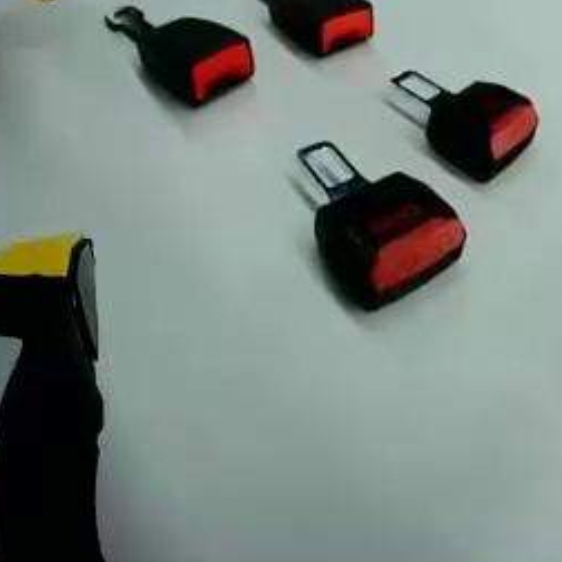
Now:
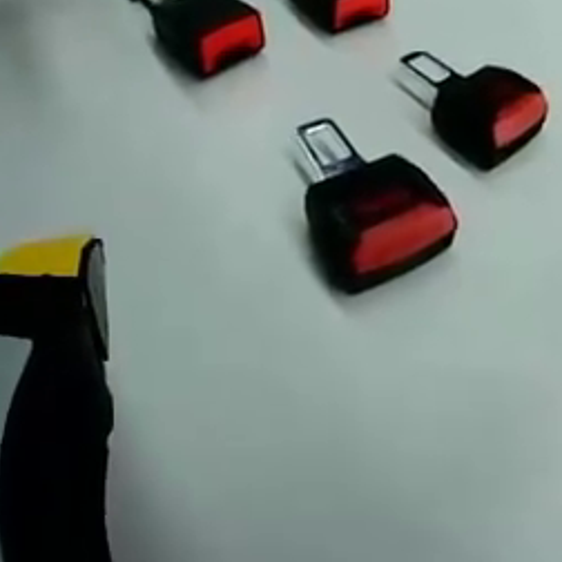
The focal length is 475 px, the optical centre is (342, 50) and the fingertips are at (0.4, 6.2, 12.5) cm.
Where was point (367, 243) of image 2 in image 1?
[384, 261]
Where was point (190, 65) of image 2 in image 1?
[180, 94]
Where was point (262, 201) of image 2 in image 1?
[266, 227]
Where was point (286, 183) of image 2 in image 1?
[291, 208]
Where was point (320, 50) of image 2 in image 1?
[306, 73]
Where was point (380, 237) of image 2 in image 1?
[395, 254]
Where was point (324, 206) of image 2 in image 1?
[337, 227]
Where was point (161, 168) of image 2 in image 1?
[160, 198]
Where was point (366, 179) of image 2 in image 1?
[375, 198]
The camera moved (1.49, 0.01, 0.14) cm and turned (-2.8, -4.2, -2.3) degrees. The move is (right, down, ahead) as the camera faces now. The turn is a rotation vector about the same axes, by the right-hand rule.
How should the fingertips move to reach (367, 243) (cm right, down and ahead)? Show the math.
Match in image 1: (384, 261)
Lens distortion: noticeable, but triangulation still works here
With the camera's turn undone = (384, 261) rotated by (2.8, 4.2, 2.3) degrees = (410, 238)
Shift in x = 410 − 367 = 43 px
Pixels from centre = 410 − 342 = 68 px
Depth = (focal length × move right − pixels from centre × move ahead) / shift = (475 × 1.49 − 68 × 0.14) / 43 = (707.75 − 9.52) / 43 = 698.23 / 43 = 16.2 cm
Right of the camera ≈ 0.9 cm
Down from the camera ≈ 7.0 cm
Offset = (right, down, depth) − fingertips = (0.9, 7.0, 16.2) − (0.4, 6.2, 12.5) = (0.5, 0.8, 3.7) cm
If I closed now, would that point be between the fingertips? no
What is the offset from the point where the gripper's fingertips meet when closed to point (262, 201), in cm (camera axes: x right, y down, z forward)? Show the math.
Match in image 1: (266, 227)
Lens distortion: noticeable, but triangulation still works here
With the camera's turn undone = (266, 227) rotated by (2.8, 4.2, 2.3) degrees = (296, 197)
Shift in x = 296 − 262 = 34 px
Pixels from centre = 296 − 342 = -46 px
Depth = (focal length × move right − pixels from centre × move ahead) / shift = (475 × 1.49 − (-46) × 0.14) / 34 = (707.75 − (-6.44)) / 34 = 714.19 / 34 = 21.0 cm
Right of the camera ≈ -3.7 cm
Down from the camera ≈ 7.0 cm
Offset = (right, down, depth) − fingertips = (-3.7, 7.0, 21.0) − (0.4, 6.2, 12.5) = (-4.1, 0.8, 8.5) cm
If I closed now, would that point be between the fingertips? no
